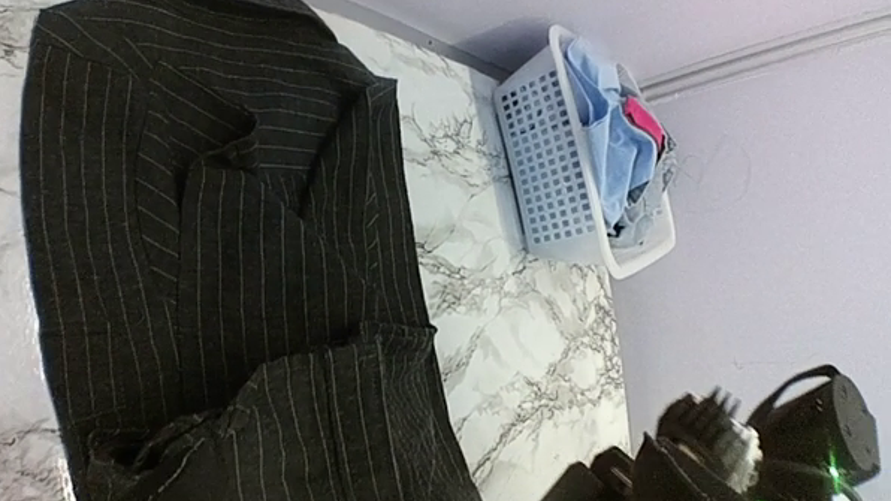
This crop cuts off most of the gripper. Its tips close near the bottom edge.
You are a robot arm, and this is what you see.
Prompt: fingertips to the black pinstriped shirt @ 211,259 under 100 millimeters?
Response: No.

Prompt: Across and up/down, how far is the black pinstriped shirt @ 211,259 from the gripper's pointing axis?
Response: Left: 113 millimeters, down: 39 millimeters.

